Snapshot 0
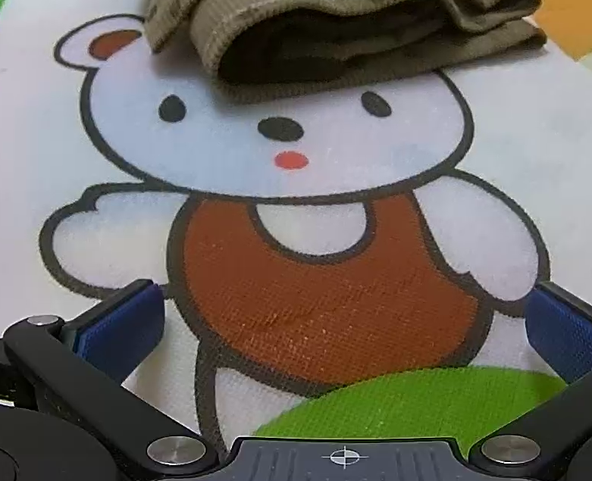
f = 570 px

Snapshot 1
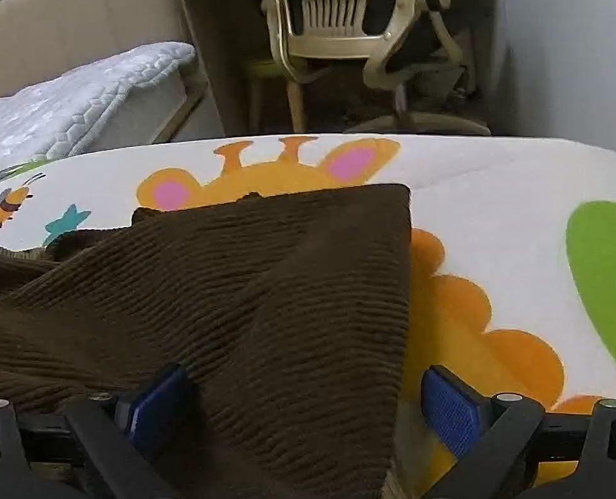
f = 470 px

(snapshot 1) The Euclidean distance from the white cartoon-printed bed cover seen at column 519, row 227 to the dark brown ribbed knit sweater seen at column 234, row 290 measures 14.3 cm.
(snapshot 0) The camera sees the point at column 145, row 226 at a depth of 17.4 cm.
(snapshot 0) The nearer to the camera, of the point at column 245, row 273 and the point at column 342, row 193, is the point at column 245, row 273.
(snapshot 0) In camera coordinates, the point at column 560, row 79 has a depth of 25.4 cm.
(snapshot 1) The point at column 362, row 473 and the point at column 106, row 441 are 6.5 cm apart.
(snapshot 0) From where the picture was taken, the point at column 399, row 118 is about 22.2 cm away.
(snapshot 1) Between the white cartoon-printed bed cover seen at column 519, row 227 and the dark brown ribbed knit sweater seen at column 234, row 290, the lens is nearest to the dark brown ribbed knit sweater.
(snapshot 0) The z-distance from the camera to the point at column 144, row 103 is 22.4 cm.
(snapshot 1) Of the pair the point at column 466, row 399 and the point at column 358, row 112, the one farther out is the point at column 358, row 112.
